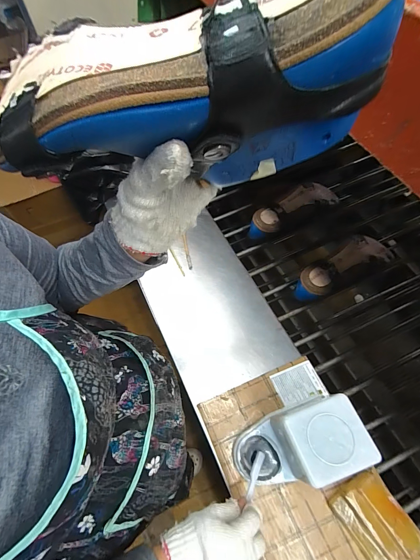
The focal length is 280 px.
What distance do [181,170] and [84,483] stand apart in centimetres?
20.1

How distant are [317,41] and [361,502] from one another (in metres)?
0.570

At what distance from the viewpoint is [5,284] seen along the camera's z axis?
7.80 inches

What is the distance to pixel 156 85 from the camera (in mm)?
134

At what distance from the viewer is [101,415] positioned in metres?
0.176

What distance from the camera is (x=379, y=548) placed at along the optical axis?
1.384 ft

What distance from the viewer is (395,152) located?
28.2 cm

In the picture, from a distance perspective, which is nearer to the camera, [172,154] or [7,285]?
[172,154]

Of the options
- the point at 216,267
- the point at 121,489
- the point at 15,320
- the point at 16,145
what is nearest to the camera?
the point at 16,145

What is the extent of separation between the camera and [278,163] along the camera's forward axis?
0.211 metres

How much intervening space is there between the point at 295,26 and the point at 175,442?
448mm

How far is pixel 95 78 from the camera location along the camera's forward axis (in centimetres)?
13.5

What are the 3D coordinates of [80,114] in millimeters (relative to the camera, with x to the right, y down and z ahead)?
(-67, -84, 139)

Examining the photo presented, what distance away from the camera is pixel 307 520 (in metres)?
0.447

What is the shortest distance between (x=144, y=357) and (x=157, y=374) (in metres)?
0.029

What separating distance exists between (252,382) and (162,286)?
0.387m

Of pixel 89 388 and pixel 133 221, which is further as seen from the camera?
pixel 133 221

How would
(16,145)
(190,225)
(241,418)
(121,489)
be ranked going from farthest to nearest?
(241,418) > (121,489) > (190,225) > (16,145)

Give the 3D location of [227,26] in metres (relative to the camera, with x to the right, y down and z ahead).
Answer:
(0.006, -0.114, 0.132)

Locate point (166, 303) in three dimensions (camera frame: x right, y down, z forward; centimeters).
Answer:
(-13.4, 7.2, 80.6)

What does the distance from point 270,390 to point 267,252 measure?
706 mm

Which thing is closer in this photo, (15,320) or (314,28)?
(314,28)

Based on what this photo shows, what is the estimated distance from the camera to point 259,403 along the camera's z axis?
52.2 cm
